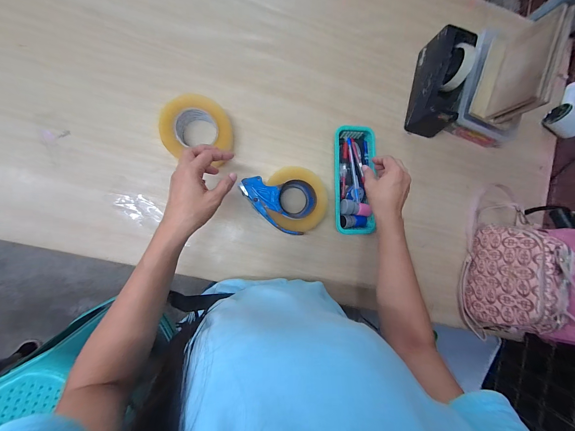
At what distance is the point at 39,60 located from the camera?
473 millimetres

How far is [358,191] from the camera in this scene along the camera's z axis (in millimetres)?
524

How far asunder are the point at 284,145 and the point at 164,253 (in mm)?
362

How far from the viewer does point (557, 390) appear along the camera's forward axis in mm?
590

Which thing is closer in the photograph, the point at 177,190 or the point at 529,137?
the point at 177,190

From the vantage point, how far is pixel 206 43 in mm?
530

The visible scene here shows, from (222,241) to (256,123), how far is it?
0.891 ft

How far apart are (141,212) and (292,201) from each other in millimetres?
306

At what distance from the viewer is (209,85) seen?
20.83 inches

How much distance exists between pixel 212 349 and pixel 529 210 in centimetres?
85.6

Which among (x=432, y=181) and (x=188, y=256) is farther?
(x=432, y=181)

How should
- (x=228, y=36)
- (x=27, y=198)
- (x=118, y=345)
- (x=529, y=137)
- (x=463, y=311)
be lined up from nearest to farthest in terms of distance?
(x=118, y=345), (x=27, y=198), (x=228, y=36), (x=463, y=311), (x=529, y=137)

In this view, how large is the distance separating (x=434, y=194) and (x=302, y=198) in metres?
0.347

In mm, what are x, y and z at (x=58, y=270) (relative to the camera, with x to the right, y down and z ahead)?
(-1296, 309, 1390)

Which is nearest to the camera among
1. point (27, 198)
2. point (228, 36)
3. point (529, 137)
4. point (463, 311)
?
point (27, 198)

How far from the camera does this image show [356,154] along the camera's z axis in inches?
20.96

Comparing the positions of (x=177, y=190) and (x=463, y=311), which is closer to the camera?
(x=177, y=190)

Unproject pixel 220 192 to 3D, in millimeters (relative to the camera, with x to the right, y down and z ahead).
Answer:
(-89, -30, 329)

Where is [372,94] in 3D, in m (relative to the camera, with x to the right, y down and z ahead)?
(0.201, -0.285, 0.580)

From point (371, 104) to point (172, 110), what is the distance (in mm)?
429

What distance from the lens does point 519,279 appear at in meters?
0.495

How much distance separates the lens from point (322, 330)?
21.6 centimetres

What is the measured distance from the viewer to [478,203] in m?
0.622
